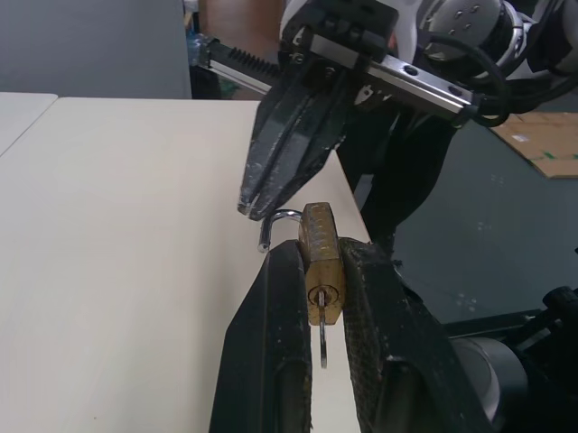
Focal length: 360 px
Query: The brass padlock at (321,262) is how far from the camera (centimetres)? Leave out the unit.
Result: 8.5
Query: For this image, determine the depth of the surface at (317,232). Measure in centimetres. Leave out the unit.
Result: 9.3
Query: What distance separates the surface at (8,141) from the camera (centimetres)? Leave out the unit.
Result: 41.9
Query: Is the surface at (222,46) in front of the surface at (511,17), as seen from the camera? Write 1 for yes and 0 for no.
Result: 1
